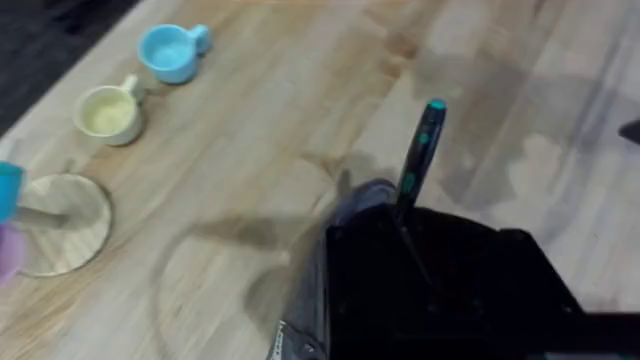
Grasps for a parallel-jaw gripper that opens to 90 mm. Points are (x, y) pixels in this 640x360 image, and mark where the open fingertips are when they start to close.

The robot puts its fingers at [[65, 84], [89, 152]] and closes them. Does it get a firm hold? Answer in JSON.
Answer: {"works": false, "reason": "slips"}

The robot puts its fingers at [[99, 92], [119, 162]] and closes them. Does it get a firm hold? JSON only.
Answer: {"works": true}

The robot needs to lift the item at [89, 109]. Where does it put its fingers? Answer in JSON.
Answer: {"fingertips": [[80, 135], [155, 114]]}

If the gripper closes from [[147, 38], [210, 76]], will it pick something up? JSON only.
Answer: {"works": true}

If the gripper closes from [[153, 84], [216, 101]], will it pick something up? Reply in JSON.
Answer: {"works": false, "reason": "finger_hits_object"}

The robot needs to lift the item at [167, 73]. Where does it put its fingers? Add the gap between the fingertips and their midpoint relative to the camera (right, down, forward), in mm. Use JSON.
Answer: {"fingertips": [[142, 71], [218, 43]], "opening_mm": 90, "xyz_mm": [-154, -144, 414]}

